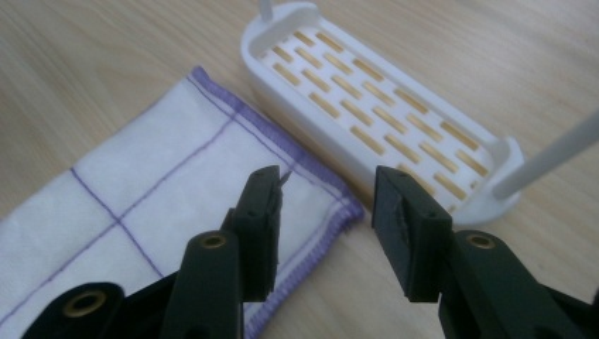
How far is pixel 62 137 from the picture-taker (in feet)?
0.616

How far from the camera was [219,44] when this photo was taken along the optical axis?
21.3 cm

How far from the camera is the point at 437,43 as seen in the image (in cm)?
20.3

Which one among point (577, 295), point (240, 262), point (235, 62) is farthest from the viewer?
point (235, 62)

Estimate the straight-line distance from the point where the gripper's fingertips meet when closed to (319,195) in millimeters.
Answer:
42

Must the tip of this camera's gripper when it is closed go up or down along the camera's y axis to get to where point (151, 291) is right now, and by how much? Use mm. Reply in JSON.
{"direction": "down", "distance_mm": 18}

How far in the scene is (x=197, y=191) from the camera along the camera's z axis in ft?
0.552

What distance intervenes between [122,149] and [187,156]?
0.042 meters

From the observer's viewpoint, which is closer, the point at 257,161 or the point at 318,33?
the point at 257,161

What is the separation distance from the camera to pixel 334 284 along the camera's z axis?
14.6 centimetres

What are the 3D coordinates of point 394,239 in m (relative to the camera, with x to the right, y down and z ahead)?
(0.026, 0.019, 0.084)

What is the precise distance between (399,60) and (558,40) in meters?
0.105

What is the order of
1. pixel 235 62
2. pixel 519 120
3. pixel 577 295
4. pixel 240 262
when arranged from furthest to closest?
pixel 235 62 > pixel 519 120 > pixel 577 295 > pixel 240 262

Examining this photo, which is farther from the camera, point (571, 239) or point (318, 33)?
point (318, 33)

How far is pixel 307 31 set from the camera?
0.641ft

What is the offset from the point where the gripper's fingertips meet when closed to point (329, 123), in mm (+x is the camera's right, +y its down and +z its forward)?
(7, -29, 41)

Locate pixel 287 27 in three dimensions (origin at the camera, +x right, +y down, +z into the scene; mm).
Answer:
(-7, -88, 190)

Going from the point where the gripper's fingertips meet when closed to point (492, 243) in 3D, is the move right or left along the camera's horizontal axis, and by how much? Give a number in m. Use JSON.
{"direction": "right", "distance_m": 0.033}

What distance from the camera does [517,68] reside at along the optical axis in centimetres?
19.1

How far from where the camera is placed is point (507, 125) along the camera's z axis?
17.5 cm

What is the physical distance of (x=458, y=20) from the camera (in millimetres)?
210

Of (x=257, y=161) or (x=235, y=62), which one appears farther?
(x=235, y=62)

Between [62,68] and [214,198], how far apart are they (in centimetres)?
15.2

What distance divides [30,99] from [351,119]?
8.23 inches

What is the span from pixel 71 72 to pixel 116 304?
218 millimetres

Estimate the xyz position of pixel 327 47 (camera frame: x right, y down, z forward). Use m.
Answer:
(0.017, -0.076, 0.190)

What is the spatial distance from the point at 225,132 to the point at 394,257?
122 millimetres
